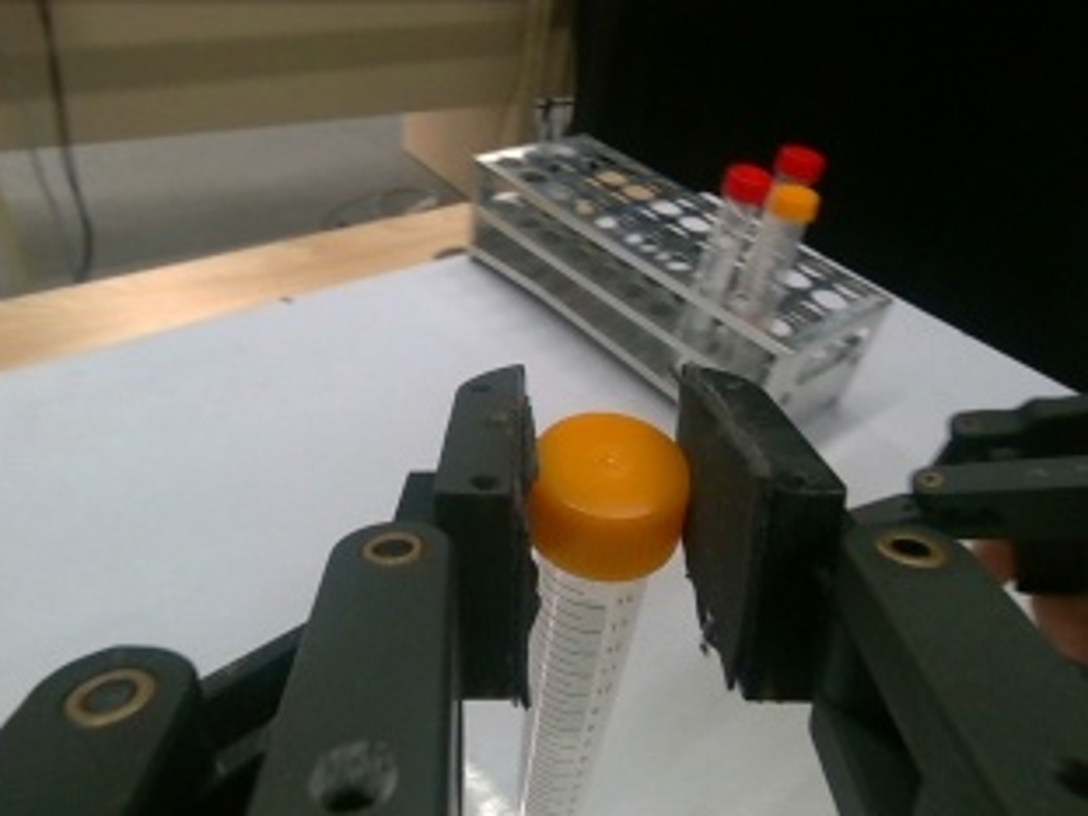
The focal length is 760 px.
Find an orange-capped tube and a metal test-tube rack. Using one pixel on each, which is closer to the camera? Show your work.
Orange-capped tube: at (610, 495), depth ≈ 9.2 cm
Metal test-tube rack: at (589, 229), depth ≈ 43.1 cm
Comparison: 9.2 < 43.1
Answer: orange-capped tube
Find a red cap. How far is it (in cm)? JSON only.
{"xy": [799, 159], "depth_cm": 38.3}
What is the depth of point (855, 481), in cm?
40.1
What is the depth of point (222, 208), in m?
1.973
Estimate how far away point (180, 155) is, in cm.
218.1
